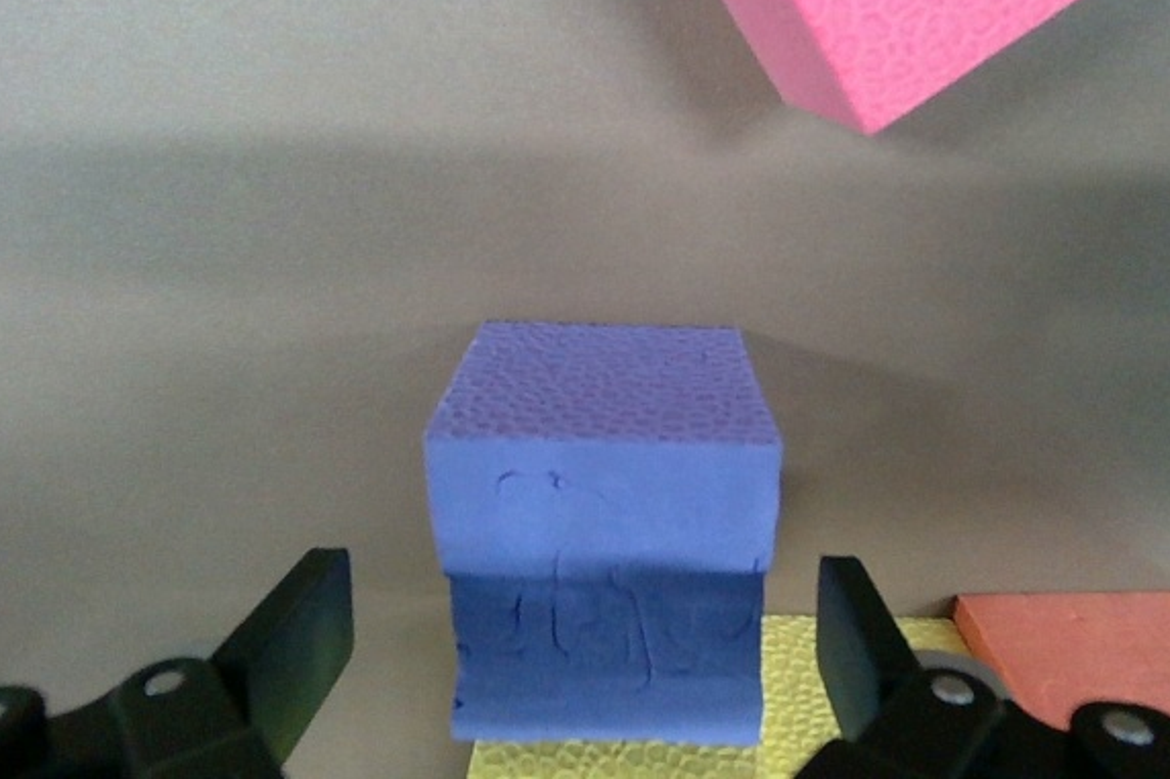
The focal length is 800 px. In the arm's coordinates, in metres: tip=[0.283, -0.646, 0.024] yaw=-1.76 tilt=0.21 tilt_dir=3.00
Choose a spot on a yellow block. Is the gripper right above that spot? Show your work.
Yellow block: pixel (800, 718)
Where the gripper would land: (586, 596)
Error right in the picture ≈ 0.046 m
Error up in the picture ≈ -0.035 m
Picture right, in the arm's axes = (cos(yaw), sin(yaw)) = (cos(-1.76), sin(-1.76)) = (-0.188, -0.982)
Picture up, in the arm's axes = (-sin(yaw), cos(yaw)) = (0.982, -0.188)
Move = error right × picture right + error up × picture up = 0.046 × (-0.188, -0.982) + (-0.035) × (0.982, -0.188) = (-0.043, -0.039) m
Target = tip + move = (0.283, -0.646) + (-0.043, -0.039) = (0.240, -0.685) m
Distance to move = √((-0.043)² + (-0.039)²) = 0.058 m
Lined up (within 0.02 m)? 0.058 ≥ 0.02, so no
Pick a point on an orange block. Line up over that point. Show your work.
Orange block: pixel (1142, 647)
Where the gripper would land: (586, 596)
Error right in the picture ≈ 0.131 m
Error up in the picture ≈ -0.031 m
Picture right, in the arm's axes = (cos(yaw), sin(yaw)) = (cos(-1.76), sin(-1.76)) = (-0.188, -0.982)
Picture up, in the arm's axes = (-sin(yaw), cos(yaw)) = (0.982, -0.188)
Move = error right × picture right + error up × picture up = 0.131 × (-0.188, -0.982) + (-0.031) × (0.982, -0.188) = (-0.055, -0.123) m
Target = tip + move = (0.283, -0.646) + (-0.055, -0.123) = (0.228, -0.769) m
Distance to move = √((-0.055)² + (-0.123)²) = 0.135 m
Lined up to begin with (within 0.02 m)? 0.135 ≥ 0.02, so no
